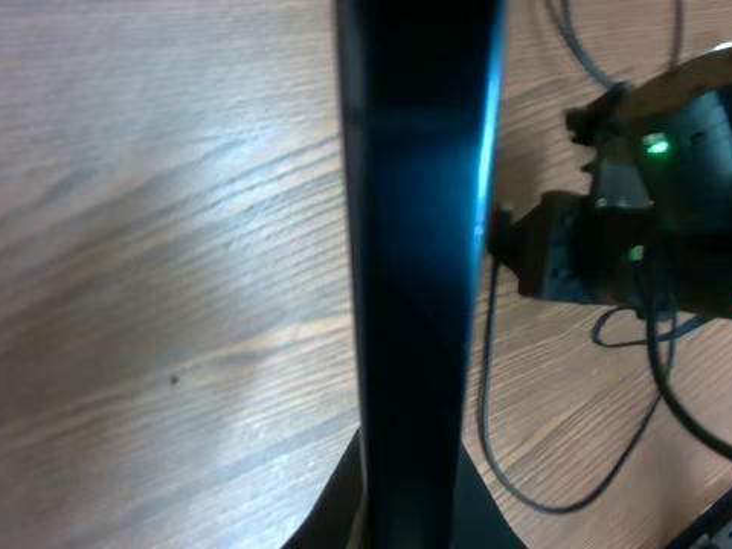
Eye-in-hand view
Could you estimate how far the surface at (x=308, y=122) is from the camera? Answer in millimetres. Approx. 326 millimetres
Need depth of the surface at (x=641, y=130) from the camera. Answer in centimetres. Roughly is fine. Approx. 19 centimetres
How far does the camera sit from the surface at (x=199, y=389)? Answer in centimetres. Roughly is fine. Approx. 31 centimetres
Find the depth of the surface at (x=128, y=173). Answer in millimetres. Approx. 291 millimetres
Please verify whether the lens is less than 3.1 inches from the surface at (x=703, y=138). No
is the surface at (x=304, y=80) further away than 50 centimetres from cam No
